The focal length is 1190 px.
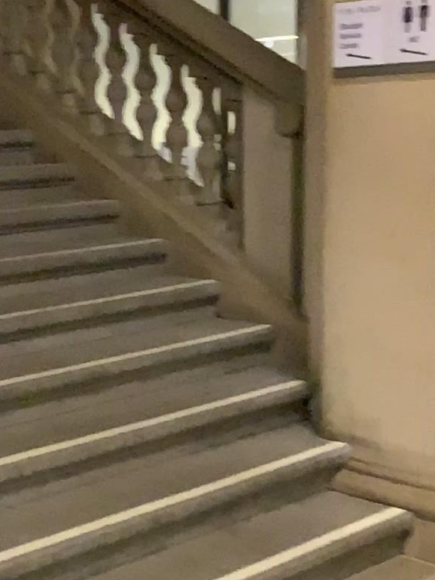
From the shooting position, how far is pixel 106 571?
3.40m

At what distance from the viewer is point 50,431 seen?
3.90m

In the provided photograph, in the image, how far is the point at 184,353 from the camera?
4.60m

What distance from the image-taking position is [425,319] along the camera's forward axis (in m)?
4.01

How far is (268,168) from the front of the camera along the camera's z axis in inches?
197

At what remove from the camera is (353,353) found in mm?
4234

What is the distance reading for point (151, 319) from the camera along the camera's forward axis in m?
4.70

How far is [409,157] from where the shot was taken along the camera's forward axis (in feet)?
13.1
